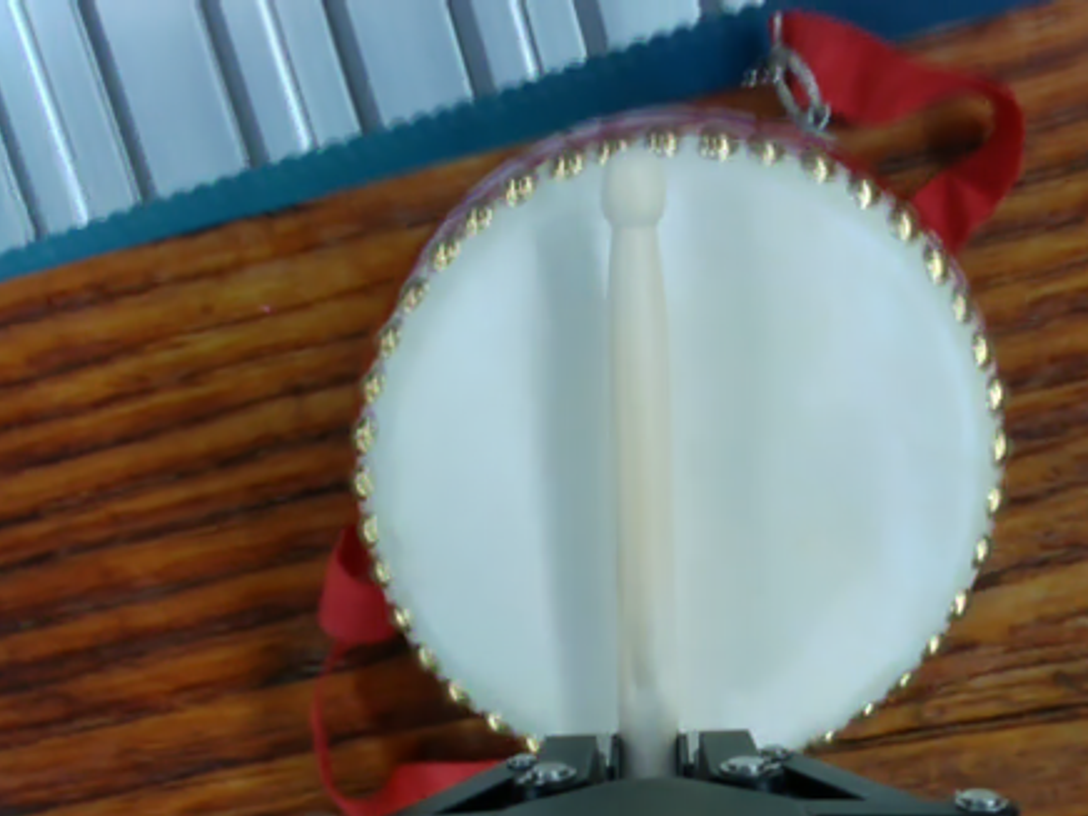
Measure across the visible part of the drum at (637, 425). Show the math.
True size: about 16.0 cm
Edge pixels: (363, 417), (1002, 436)
Apparent size = sqrt((1002 - 363)^2 + (436 - 417)^2) = 639 px
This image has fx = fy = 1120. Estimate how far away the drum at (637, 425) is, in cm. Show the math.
Distance from the camera = focal length * true size / apparent size = 1120 * 16.0 / 639 = 28.0 cm
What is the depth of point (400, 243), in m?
0.38
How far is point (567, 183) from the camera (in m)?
0.27
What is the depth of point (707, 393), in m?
0.28
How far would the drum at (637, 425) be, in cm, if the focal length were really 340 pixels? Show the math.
Distance from the camera = focal length * true size / apparent size = 340 * 16.0 / 639 = 8.5 cm
